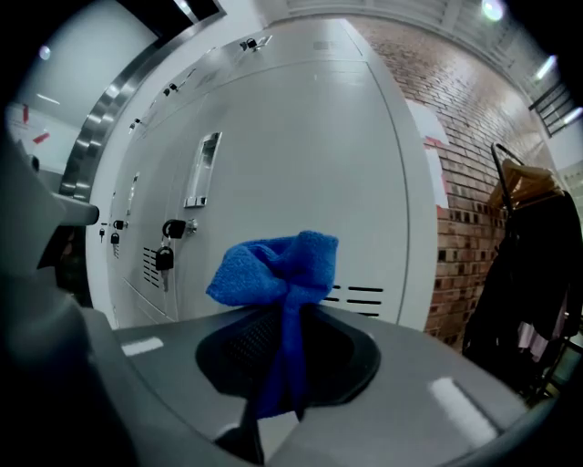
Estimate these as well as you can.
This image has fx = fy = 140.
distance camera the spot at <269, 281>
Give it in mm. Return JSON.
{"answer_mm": 93}
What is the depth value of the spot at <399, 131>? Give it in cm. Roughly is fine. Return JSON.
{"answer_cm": 10}
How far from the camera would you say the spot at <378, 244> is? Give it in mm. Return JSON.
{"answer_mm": 98}
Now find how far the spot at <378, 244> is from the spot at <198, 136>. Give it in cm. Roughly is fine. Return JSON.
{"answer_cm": 27}
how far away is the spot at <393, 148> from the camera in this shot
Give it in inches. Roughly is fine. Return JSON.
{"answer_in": 4}
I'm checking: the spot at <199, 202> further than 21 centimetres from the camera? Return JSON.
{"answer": false}
